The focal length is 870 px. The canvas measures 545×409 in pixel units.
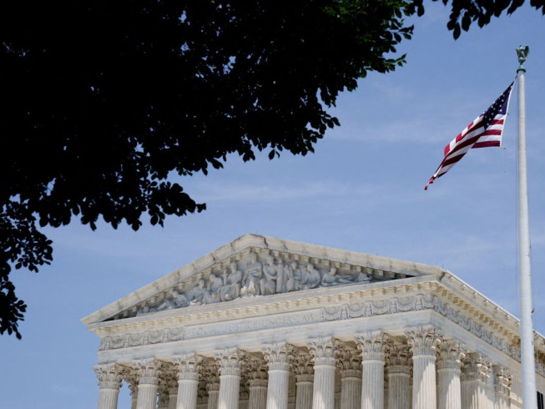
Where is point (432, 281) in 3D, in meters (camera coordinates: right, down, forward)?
(6.92, 3.33, 37.44)

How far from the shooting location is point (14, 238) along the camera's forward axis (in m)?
14.8

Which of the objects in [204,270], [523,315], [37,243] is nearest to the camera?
[37,243]

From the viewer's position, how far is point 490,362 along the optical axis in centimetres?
4128

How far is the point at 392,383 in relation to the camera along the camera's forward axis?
41398mm

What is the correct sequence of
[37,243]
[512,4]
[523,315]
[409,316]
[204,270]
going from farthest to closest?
[204,270]
[409,316]
[523,315]
[37,243]
[512,4]

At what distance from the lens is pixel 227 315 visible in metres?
43.3

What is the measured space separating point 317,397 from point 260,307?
539 centimetres

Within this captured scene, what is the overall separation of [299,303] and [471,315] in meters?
8.09

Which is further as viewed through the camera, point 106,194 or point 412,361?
point 412,361

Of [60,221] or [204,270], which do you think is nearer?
[60,221]

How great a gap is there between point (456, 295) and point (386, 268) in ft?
10.8

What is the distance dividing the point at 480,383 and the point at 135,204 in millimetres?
29857

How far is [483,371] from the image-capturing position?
4066cm

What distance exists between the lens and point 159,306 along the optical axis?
46300 mm

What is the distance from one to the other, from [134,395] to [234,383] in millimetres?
8806

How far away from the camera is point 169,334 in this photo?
45167 mm

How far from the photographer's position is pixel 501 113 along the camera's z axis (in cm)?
2775

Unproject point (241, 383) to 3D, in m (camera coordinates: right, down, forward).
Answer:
(-1.68, 9.73, 47.31)

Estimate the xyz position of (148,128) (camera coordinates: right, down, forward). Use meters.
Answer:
(-2.02, -1.23, 14.15)

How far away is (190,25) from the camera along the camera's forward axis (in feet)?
46.5

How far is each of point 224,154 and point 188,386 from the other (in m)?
30.2

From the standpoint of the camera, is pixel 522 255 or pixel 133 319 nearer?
pixel 522 255
